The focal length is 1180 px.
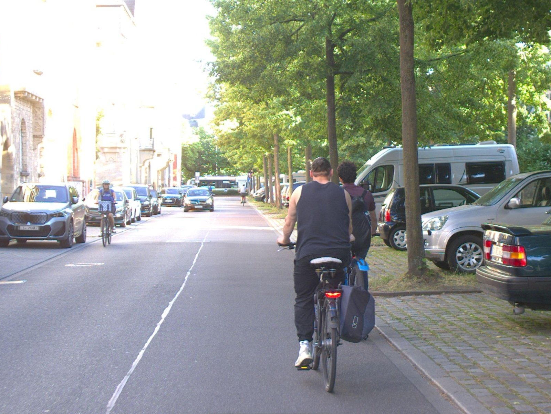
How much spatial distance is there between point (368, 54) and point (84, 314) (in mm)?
16147

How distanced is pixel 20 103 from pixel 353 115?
56.2ft

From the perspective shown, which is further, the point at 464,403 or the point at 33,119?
the point at 33,119

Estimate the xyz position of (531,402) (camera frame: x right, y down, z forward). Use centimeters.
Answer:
(183, 138, 845)

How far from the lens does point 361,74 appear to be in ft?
96.1

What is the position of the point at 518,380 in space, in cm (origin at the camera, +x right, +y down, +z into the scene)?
(191, 135, 932)

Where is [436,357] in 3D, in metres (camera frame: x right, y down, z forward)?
(1.45, 1.35, 10.67)

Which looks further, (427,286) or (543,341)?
(427,286)

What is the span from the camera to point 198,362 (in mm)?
10195

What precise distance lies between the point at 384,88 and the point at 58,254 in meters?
8.86

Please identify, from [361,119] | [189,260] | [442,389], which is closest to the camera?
[442,389]

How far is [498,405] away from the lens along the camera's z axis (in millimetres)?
8375

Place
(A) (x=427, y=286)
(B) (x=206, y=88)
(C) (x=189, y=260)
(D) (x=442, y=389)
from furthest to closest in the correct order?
1. (B) (x=206, y=88)
2. (C) (x=189, y=260)
3. (A) (x=427, y=286)
4. (D) (x=442, y=389)

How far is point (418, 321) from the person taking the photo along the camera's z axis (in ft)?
44.2

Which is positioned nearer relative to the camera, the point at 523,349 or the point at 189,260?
the point at 523,349

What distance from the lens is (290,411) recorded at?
8.10 m

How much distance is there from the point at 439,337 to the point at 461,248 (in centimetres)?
711

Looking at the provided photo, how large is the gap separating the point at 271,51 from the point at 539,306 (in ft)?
56.7

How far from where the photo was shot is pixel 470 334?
40.1 ft

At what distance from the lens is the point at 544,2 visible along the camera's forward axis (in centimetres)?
1850

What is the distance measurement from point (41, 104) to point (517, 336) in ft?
120

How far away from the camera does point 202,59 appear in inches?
1105

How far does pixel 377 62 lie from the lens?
28246mm
